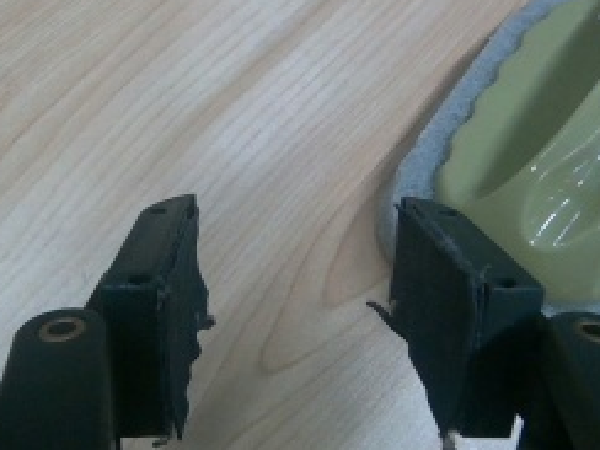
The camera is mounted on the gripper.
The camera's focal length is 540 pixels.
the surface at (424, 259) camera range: 9.6 centimeters.
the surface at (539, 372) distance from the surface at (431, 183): 9.3 centimeters.
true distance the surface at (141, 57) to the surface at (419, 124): 10.7 centimeters.
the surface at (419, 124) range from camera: 19.7 centimeters.
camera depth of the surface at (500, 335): 7.8 centimeters.
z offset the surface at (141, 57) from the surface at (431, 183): 3.7 centimeters.
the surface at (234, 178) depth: 18.3 centimeters.
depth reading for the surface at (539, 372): 7.6 centimeters.
